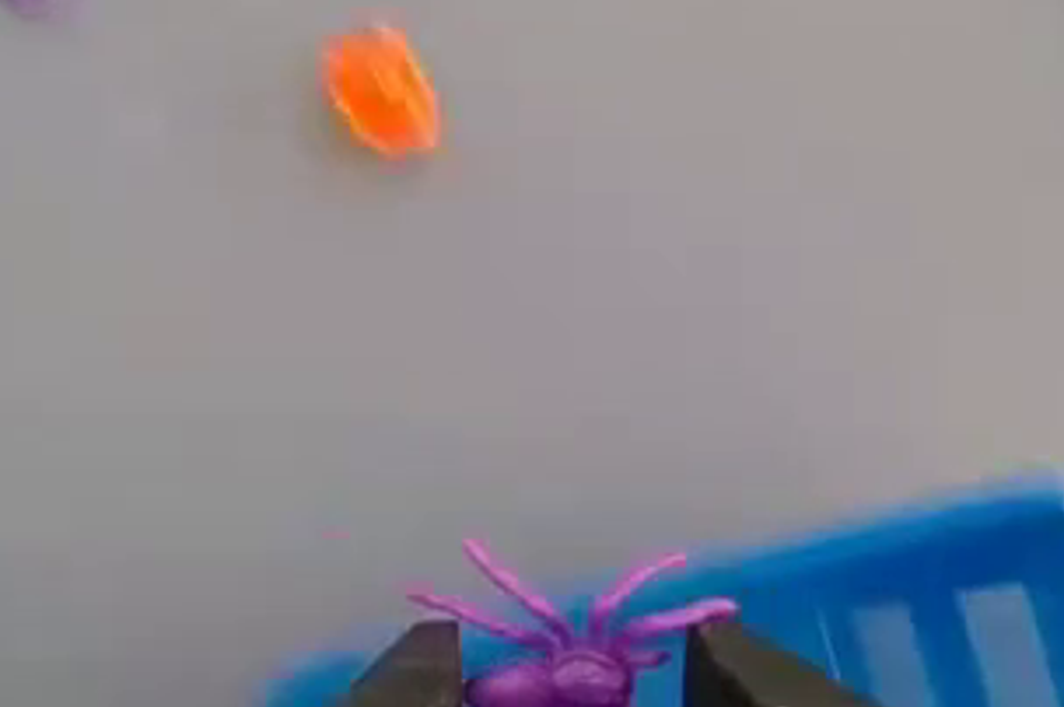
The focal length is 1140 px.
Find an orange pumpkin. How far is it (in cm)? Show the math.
Pixel: (372, 75)
Edges: (350, 32), (409, 151)
Size in pixels = √((409 − 350)² + (151 − 32)²) = 133 px
Actual size ≈ 2.5 cm
Distance = focal length × actual size / size in pixels = 1140 × 2.5 / 133 = 21.4 cm
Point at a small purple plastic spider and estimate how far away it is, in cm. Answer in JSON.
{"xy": [558, 691], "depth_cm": 10.5}
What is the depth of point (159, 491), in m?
0.194
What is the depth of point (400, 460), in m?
0.213
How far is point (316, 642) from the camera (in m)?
0.200
